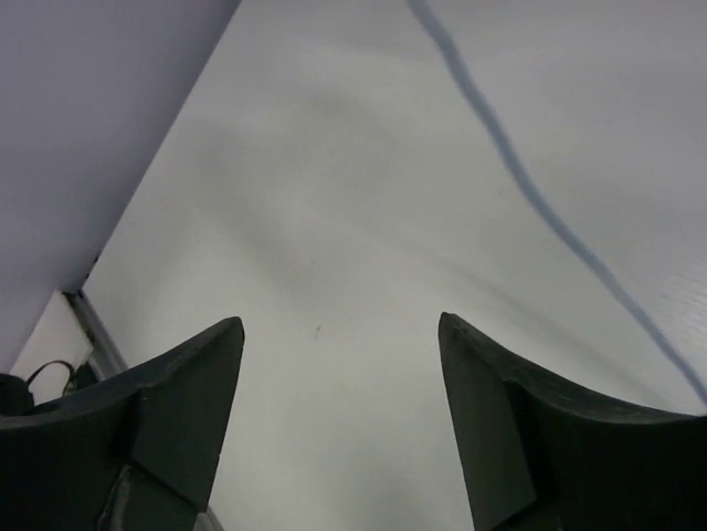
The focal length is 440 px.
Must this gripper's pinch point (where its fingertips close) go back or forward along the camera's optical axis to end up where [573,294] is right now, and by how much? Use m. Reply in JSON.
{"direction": "forward", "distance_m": 0.118}

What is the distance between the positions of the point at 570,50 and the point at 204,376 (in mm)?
336

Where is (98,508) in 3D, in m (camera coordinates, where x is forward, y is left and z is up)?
(0.068, 0.041, -0.038)

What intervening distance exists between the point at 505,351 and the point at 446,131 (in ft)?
0.927

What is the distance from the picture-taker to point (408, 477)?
0.293 m

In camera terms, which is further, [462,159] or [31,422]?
[462,159]

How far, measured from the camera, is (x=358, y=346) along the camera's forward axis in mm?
345

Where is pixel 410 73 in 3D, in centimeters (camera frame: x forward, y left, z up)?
(39.6, -5.0, 17.8)

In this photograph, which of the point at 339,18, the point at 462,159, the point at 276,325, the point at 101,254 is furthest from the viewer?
the point at 101,254

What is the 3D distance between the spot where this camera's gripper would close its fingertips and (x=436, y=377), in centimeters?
17.4

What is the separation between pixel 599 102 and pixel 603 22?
0.211 feet

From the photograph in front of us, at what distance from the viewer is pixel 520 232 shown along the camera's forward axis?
11.70 inches

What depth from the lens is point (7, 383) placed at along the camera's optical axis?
0.431 metres

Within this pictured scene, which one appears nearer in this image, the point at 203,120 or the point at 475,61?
the point at 475,61

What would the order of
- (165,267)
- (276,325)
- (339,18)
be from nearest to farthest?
(276,325)
(339,18)
(165,267)

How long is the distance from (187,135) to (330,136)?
269mm

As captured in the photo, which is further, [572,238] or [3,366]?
[3,366]

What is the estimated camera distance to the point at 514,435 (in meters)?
0.082

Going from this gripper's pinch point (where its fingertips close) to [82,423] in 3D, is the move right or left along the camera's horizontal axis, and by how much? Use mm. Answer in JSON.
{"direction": "left", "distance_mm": 36}

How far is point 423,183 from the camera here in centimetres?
35.4

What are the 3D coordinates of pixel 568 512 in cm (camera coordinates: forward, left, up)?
(6.6, -3.2, -3.7)

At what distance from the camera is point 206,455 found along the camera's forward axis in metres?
0.114

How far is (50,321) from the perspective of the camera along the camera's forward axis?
2.183 ft

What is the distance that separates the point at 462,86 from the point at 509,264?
16.2 cm

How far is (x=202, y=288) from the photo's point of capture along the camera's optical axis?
0.479m

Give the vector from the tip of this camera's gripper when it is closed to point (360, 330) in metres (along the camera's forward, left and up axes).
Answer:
(0.200, -0.009, -0.030)

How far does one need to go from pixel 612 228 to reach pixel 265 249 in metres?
0.303
